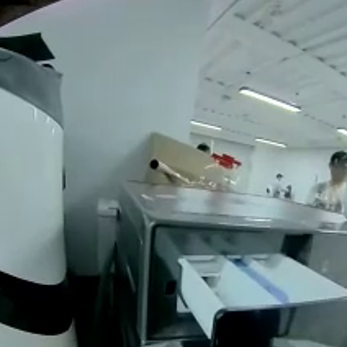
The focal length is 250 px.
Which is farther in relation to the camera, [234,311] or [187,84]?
[187,84]

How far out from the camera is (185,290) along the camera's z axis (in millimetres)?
227

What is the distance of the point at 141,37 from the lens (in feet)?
5.227

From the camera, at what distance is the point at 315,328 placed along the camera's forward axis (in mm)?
93

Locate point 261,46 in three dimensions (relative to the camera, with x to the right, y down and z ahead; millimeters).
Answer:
(970, -1559, 2779)

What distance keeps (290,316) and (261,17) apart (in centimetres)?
287.4

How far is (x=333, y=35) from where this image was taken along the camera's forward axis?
2.166 metres

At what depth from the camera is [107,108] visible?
1.558 metres

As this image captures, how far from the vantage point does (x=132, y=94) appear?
1.613 meters

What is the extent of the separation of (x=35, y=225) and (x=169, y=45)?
162.3cm

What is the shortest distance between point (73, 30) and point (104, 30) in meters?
0.182

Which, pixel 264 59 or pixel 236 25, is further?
pixel 264 59

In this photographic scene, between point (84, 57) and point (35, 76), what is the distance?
4.055 feet

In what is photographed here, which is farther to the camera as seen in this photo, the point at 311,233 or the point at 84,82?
the point at 84,82

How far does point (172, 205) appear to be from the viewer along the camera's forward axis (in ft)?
1.120

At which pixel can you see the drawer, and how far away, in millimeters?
(256, 282), 224 millimeters

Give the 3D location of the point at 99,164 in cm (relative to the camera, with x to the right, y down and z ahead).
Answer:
(-45.9, -6.2, 156.5)

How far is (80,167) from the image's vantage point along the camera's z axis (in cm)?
152.1
